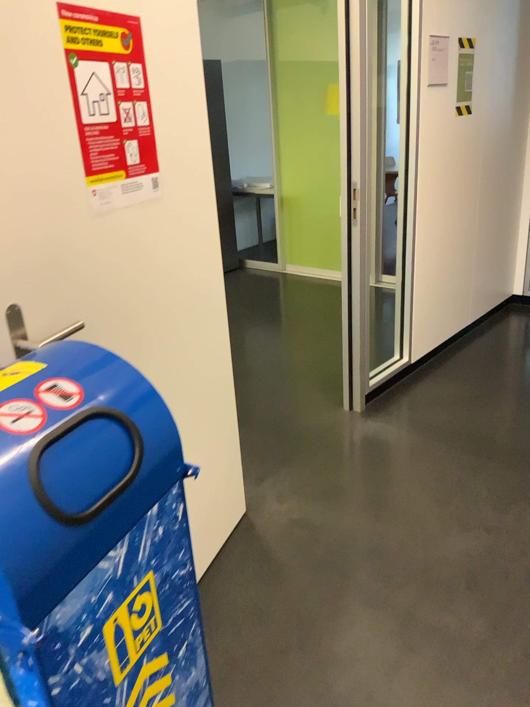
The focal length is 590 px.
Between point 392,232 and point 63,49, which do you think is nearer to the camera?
point 63,49

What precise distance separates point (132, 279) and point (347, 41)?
1534mm

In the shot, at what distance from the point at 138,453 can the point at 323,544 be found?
1.34 metres

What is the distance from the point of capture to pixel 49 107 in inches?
46.1

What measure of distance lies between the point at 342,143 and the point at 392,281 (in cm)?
89

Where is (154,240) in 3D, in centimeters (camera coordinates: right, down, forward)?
(-29, -28, 156)

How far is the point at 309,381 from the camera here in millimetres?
3355

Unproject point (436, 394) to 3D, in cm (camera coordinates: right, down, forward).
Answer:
(90, 26, 309)

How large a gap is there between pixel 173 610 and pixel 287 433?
1.78 meters

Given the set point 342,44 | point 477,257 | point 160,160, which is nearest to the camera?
point 160,160

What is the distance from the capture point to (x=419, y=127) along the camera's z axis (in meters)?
2.89

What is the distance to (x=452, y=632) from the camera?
1703 mm

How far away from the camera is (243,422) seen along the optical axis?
2945 mm

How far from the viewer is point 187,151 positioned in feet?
5.46

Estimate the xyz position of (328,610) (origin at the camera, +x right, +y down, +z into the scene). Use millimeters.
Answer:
(198, 808, 1802)

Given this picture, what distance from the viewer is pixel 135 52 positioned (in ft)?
4.62

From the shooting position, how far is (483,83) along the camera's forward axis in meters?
3.37

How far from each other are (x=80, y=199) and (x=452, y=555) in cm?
162

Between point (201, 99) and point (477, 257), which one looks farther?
point (477, 257)

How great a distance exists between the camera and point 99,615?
0.87m

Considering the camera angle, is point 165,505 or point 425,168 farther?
point 425,168

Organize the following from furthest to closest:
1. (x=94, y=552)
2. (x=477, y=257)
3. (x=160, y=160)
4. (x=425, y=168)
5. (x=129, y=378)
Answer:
(x=477, y=257) → (x=425, y=168) → (x=160, y=160) → (x=129, y=378) → (x=94, y=552)

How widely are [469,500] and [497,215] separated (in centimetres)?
219
